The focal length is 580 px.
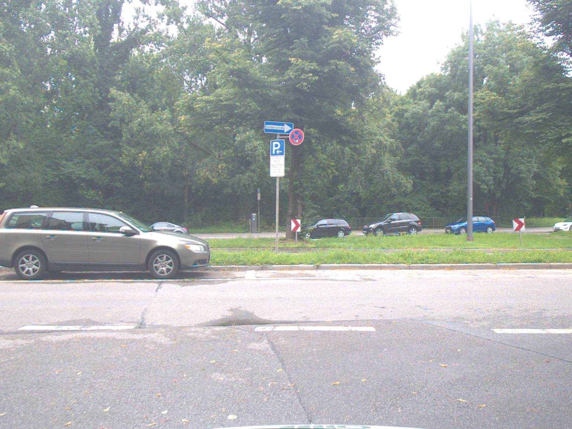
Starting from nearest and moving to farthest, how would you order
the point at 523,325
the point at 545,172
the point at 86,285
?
1. the point at 523,325
2. the point at 86,285
3. the point at 545,172

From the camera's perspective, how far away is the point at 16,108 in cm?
4037

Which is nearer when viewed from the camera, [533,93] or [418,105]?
[533,93]

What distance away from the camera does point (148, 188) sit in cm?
5029

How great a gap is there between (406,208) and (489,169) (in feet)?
29.2

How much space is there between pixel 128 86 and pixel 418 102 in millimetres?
30354

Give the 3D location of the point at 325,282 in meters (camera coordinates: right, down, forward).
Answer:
(0.86, 1.42, 12.71)

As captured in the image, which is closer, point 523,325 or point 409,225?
point 523,325

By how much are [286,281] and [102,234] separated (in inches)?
188

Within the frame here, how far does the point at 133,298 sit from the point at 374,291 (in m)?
4.55

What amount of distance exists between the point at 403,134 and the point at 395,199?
529 inches

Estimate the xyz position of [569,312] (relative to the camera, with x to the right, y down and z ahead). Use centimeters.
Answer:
(445, 146, 900)

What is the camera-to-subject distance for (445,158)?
5544 cm

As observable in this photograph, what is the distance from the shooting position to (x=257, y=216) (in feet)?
175

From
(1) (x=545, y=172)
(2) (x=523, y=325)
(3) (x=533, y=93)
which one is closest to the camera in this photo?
(2) (x=523, y=325)

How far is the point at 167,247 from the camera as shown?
12.7 meters

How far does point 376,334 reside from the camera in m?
7.29

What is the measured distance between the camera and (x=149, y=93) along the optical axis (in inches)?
1967

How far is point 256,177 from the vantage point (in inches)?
1947

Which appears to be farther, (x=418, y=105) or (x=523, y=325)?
(x=418, y=105)

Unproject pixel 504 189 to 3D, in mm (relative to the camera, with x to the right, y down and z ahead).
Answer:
(20477, -2258, 53731)

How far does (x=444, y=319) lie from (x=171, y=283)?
6455mm

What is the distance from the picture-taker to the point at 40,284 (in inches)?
497
